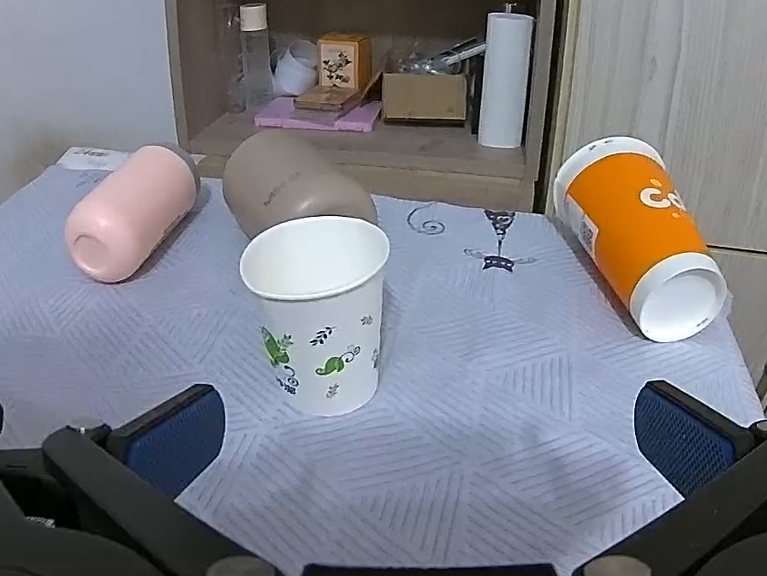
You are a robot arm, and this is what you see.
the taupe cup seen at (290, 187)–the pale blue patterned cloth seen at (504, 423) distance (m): 0.184
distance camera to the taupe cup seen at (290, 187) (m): 0.374
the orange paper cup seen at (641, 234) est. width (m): 0.070
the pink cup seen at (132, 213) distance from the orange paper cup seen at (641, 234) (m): 0.324
